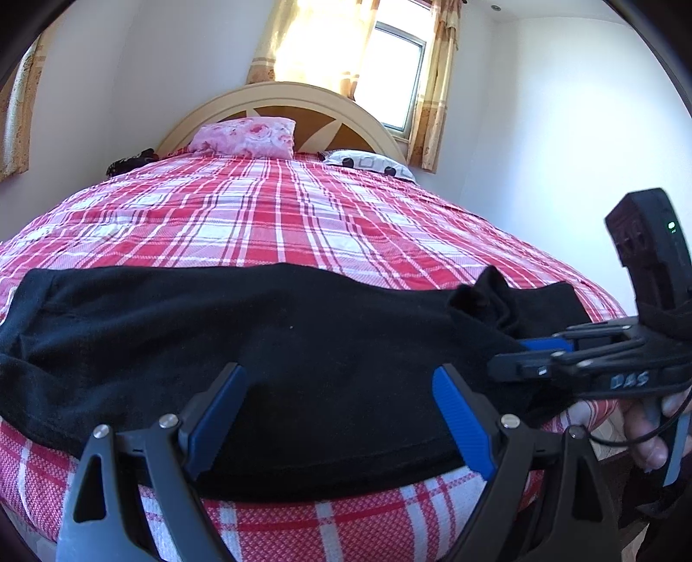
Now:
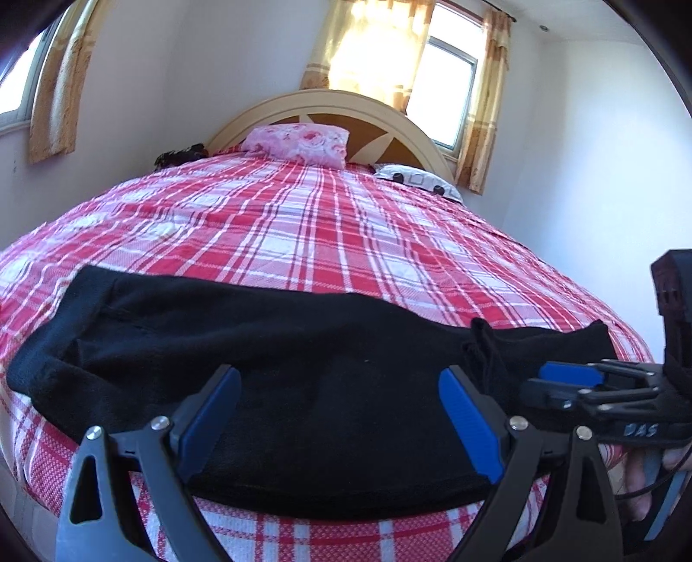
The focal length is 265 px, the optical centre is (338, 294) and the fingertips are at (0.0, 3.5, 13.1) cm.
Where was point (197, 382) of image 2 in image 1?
[122, 362]
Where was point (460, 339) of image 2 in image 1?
[407, 303]
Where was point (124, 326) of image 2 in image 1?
[60, 318]
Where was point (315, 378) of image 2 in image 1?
[234, 348]
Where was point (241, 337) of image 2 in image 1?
[161, 313]
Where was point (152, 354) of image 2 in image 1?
[80, 339]
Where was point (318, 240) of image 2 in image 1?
[255, 222]
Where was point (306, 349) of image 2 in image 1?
[225, 319]
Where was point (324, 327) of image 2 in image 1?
[244, 297]
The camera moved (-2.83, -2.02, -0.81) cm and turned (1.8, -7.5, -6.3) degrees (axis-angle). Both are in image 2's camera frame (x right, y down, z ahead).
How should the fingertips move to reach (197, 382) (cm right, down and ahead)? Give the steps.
Match in image 1: (122, 362)
Lens distortion: large, but it has little effect on this depth
Corrected for the turn = (122, 362) rotated by (-1.8, 7.5, 6.3) degrees = (167, 344)
Disparity in y = 344 - 382 = -38 px
Pixels from centre = 344 - 294 = 50 px
Depth = (focal length * move down - pixels from centre * move ahead) / disparity = (265 * (-2.02) - 50 * (-0.81)) / (-38) = (-535.3 - (-40.5)) / (-38) = -494.8 / (-38) = 13.0 cm
Right of the camera ≈ -8.0 cm
Down from the camera ≈ 5.0 cm
From the fingertips = (right, down, depth) - fingertips = (-8.0, 5.0, 13.0) - (0.0, 3.5, 13.1) = (-8.0, 1.5, -0.1) cm
Between the fingers? no
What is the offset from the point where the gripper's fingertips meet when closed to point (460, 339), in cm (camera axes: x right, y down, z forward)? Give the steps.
Match in image 1: (407, 303)
Lens distortion: too large to triangulate
Depth by eye ≈ 20.1 cm
Right of the camera ≈ 10.2 cm
Down from the camera ≈ 3.7 cm
From the fingertips = (right, down, depth) - fingertips = (10.2, 3.7, 20.1) - (0.0, 3.5, 13.1) = (10.2, 0.2, 7.0) cm
Between the fingers? no
